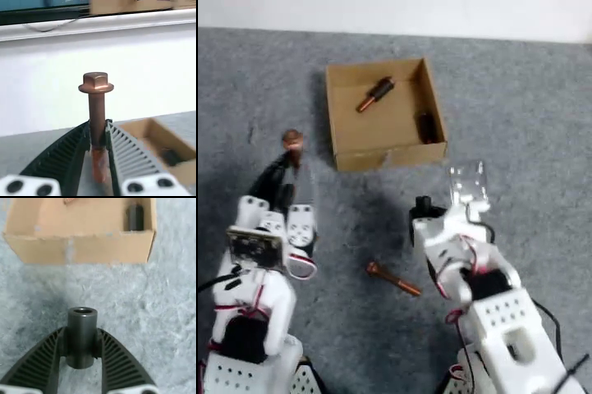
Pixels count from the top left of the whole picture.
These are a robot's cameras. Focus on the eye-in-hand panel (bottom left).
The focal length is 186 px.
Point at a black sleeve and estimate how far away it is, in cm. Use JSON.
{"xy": [82, 322], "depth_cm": 11.5}
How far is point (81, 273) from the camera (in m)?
0.216
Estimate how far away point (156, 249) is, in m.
0.216
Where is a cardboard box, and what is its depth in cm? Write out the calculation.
Position in the image: (77, 247)
Opposite edges: (4, 231), (156, 231)
Size in pixels = 156 - 4 = 152 px
True size ≈ 14.6 cm
Distance from the camera = focal length * true size / size in pixels = 186 * 14.6 / 152 = 17.9 cm
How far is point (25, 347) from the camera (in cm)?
19.0
